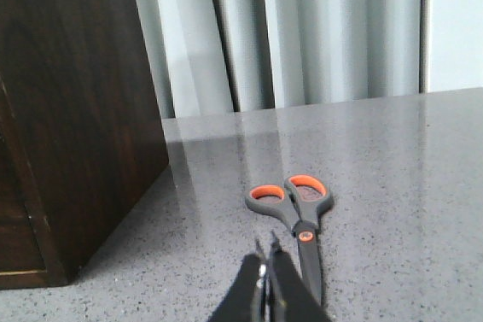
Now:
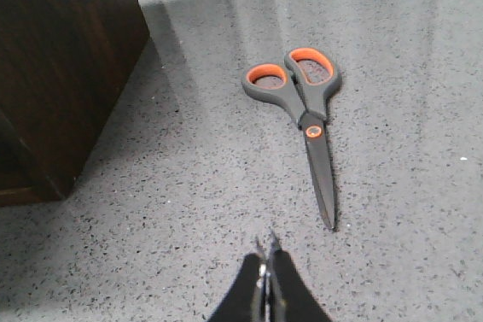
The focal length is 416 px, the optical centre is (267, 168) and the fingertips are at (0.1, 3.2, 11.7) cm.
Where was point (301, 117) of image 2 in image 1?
[295, 225]
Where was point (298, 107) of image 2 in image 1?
[293, 216]
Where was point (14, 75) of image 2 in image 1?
[54, 164]
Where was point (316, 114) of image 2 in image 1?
[309, 223]
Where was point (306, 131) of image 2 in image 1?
[299, 236]
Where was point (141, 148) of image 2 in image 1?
[146, 246]
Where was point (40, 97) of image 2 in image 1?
[70, 188]
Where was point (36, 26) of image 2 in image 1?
[80, 131]
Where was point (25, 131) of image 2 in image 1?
[50, 212]
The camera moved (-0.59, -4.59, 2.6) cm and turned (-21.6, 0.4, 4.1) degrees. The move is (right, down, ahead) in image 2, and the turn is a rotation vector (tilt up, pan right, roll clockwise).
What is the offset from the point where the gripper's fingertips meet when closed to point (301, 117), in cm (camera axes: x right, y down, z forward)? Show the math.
Same point in image 1: (295, 225)
Lens distortion: small
With the camera's turn undone = (295, 225) rotated by (21.6, -0.4, -4.1) degrees = (291, 64)
Disparity in y = 64 - 117 = -53 px
Pixels from centre = 64 - 168 = -104 px
Depth = (focal length * move down - pixels from centre * move ahead) / disparity = (416 * (-4.59) - (-104) * 2.6) / (-53) = (-1909.44 - (-270.4)) / (-53) = -1639.04 / (-53) = 30.9 cm
Right of the camera = (x - centre x) * depth / focal length = (301 - 267) * 30.9 / 416 = 2.5 cm
Down from the camera = (y - centre y) * depth / focal length = (117 - 168) * 30.9 / 416 = -3.8 cm
From the fingertips = (right, down, depth) - fingertips = (2.5, -3.8, 30.9) - (0.1, 3.2, 11.7) = (2.4, -7.0, 19.2) cm
Would closing now pinch that exact spot? no
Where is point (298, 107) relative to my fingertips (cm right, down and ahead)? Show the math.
Same point in image 1: (293, 216)
Lens distortion: small
With the camera's turn undone = (293, 216) rotated by (21.6, -0.4, -4.1) degrees = (288, 55)
Disparity in y = 55 - 107 = -52 px
Pixels from centre = 55 - 168 = -113 px
Depth = (focal length * move down - pixels from centre * move ahead) / disparity = (416 * (-4.59) - (-113) * 2.6) / (-52) = (-1909.44 - (-293.8)) / (-52) = -1615.64 / (-52) = 31.1 cm
Right of the camera = (x - centre x) * depth / focal length = (298 - 267) * 31.1 / 416 = 2.3 cm
Down from the camera = (y - centre y) * depth / focal length = (107 - 168) * 31.1 / 416 = -4.6 cm
From the fingertips = (right, down, depth) - fingertips = (2.3, -4.6, 31.1) - (0.1, 3.2, 11.7) = (2.2, -7.8, 19.4) cm
Would closing now pinch that exact spot? no
